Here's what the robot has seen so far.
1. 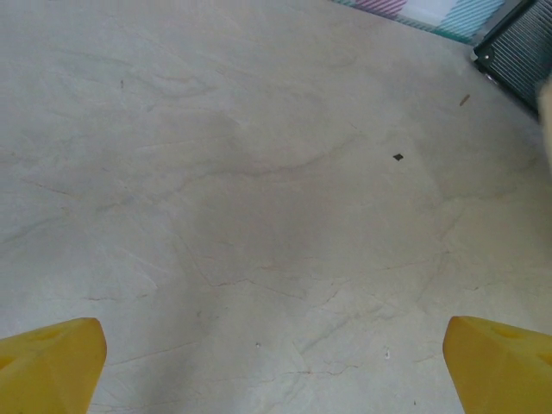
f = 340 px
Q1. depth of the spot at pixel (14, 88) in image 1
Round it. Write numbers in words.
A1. Thirty-three centimetres.

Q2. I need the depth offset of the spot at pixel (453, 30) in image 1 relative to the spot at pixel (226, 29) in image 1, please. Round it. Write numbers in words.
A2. Nineteen centimetres.

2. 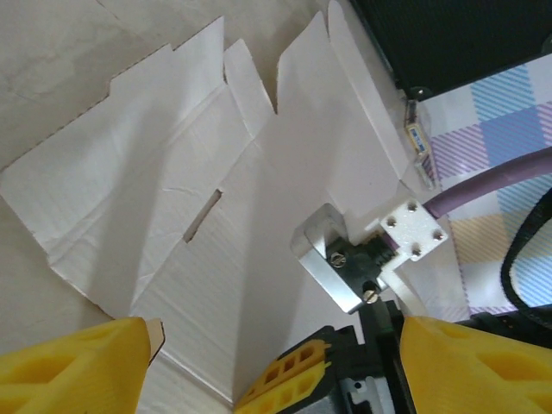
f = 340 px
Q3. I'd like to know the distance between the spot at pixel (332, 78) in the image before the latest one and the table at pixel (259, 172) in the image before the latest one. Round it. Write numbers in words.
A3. Twenty centimetres.

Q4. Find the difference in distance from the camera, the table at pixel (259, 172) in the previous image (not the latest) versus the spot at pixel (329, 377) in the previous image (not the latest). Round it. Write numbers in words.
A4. Six centimetres.

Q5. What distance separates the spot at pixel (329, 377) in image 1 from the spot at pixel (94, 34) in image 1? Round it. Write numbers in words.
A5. Forty-five centimetres.

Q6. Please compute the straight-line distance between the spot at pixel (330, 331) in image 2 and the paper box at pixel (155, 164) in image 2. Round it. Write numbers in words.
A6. Thirteen centimetres.

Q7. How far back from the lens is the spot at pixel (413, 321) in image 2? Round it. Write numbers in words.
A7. Nine centimetres.

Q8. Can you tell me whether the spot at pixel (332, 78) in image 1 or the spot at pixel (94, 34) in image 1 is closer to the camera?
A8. The spot at pixel (94, 34) in image 1.

